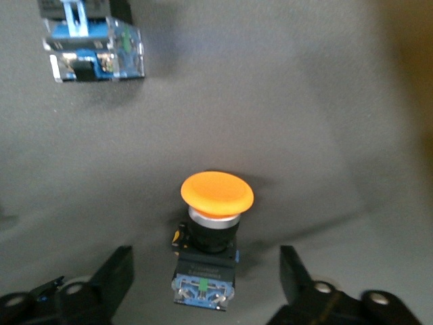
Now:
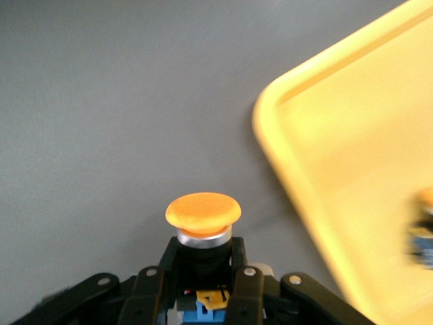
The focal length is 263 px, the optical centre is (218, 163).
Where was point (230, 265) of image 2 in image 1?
on the gripper
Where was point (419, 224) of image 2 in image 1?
out of view
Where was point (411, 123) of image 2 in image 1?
out of view
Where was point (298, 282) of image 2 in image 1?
on the gripper
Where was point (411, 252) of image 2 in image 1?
out of view
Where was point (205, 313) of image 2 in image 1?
moved
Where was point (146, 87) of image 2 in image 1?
out of view
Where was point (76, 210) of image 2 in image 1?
out of view
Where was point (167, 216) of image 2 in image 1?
moved
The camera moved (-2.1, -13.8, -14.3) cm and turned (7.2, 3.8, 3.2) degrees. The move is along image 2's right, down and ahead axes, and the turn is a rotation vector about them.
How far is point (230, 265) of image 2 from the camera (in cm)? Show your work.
Match in image 1: it moves with the camera, so can't triangulate
Estimated depth ~ 13.8 cm
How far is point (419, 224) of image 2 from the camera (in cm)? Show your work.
Match in image 1: out of view, so can't triangulate
Estimated depth ~ 27.8 cm
